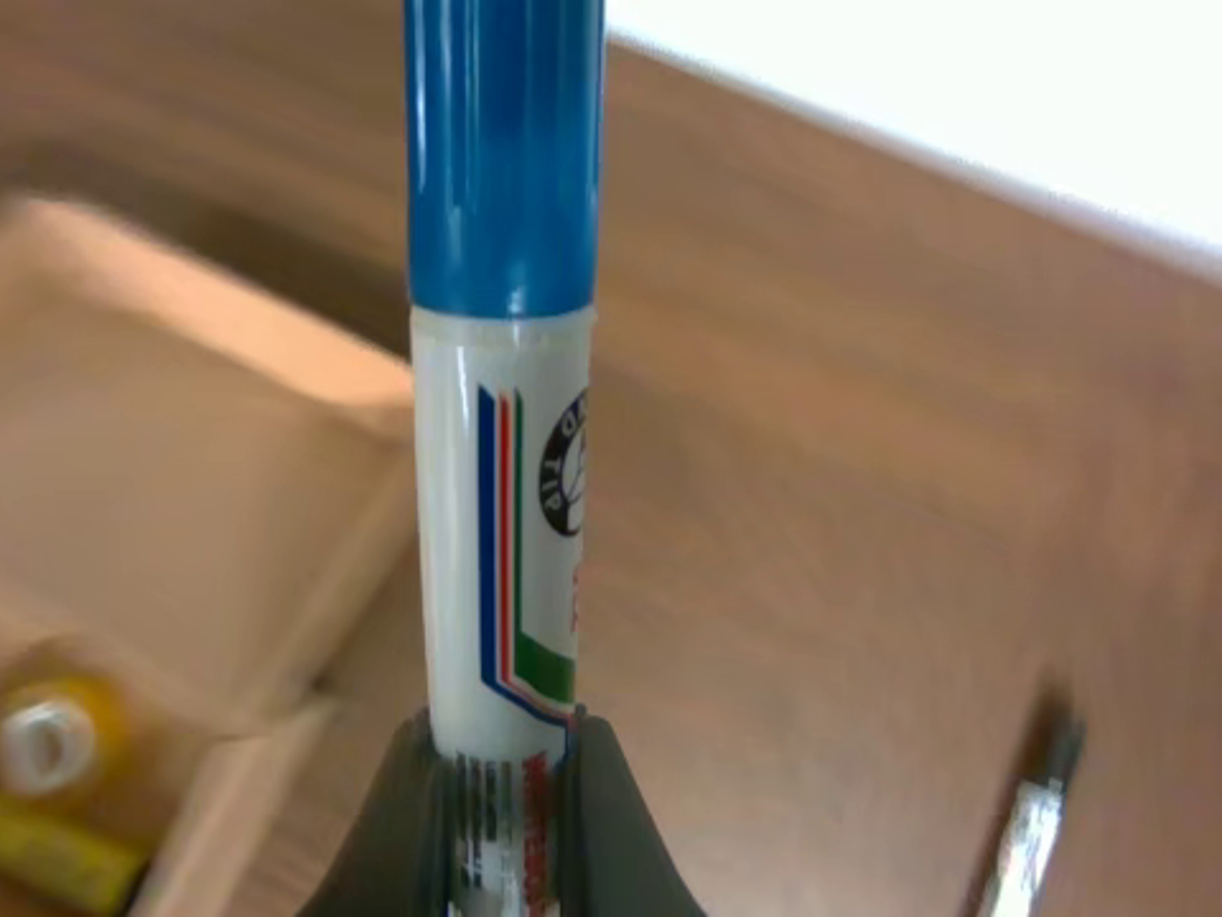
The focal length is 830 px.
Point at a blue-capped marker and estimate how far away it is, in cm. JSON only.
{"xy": [502, 54], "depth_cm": 6.0}
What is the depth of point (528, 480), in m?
0.070
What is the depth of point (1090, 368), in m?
0.366
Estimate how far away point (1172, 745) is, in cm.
34.3
